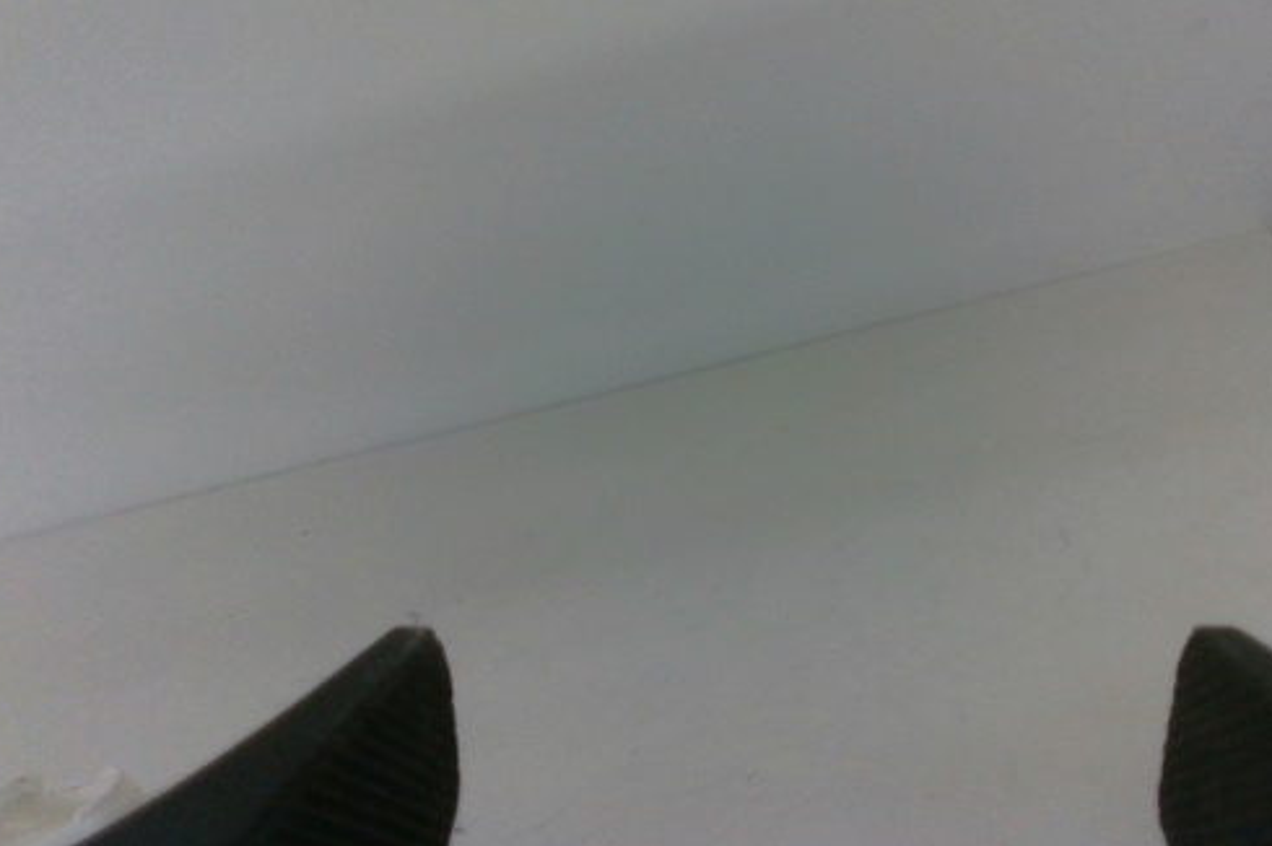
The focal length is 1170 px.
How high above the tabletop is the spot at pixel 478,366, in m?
It's 0.035 m up.
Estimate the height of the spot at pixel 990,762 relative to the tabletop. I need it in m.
Its height is 0.000 m.
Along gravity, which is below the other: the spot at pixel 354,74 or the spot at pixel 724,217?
The spot at pixel 724,217 is lower.
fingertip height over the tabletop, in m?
I'd estimate 0.182 m.
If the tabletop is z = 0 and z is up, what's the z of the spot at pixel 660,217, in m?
Its height is 0.094 m.
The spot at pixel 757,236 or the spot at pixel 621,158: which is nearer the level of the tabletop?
The spot at pixel 757,236 is lower.
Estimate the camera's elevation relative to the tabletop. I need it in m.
It's 0.262 m up.
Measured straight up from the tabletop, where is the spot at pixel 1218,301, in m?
It's 0.000 m up.
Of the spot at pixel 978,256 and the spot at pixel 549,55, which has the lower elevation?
The spot at pixel 978,256 is lower.
